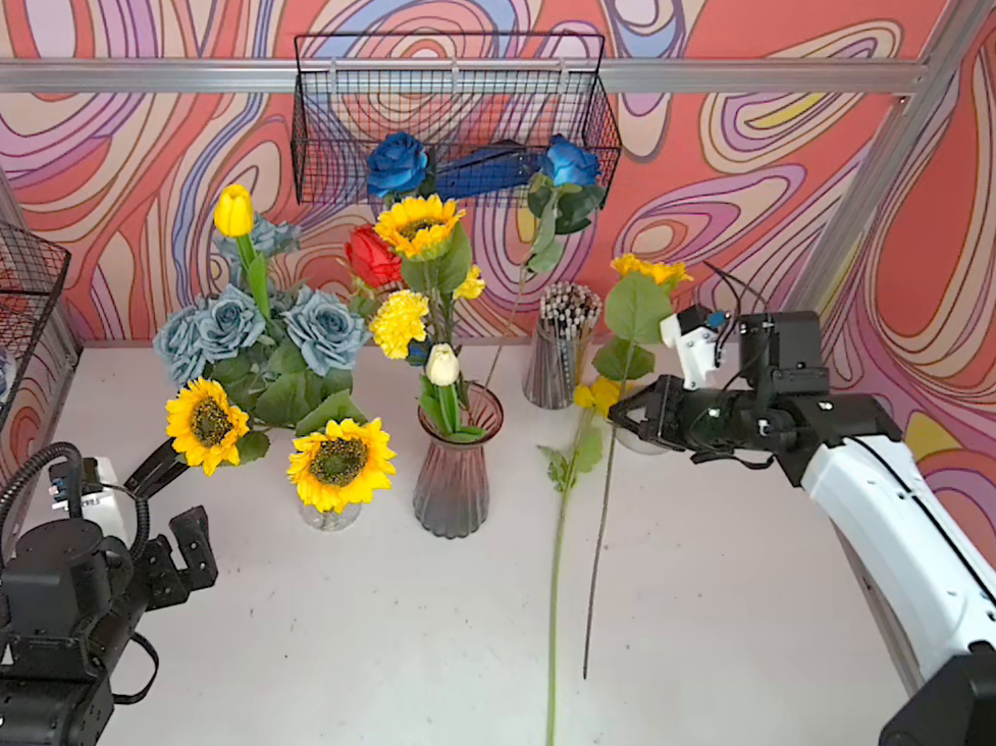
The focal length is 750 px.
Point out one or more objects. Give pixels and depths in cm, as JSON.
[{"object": "blue object in basket", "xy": [501, 166], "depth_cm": 90.8}, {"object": "right blue rose", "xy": [566, 194], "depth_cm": 77.6}, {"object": "left blue rose", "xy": [397, 163], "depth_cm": 75.5}]
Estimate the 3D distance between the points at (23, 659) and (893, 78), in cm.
111.2
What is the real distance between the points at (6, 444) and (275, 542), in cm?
42.7
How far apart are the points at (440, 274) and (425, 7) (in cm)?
35.1
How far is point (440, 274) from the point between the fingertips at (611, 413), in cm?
24.7
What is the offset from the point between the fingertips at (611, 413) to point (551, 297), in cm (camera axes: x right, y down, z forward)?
-2.5, -16.0, 19.8
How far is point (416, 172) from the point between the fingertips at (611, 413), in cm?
33.4
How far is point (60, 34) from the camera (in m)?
0.885
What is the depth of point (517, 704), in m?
0.864
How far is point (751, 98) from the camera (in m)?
0.959
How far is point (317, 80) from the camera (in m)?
0.894
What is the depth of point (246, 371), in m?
0.774
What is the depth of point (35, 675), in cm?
51.2
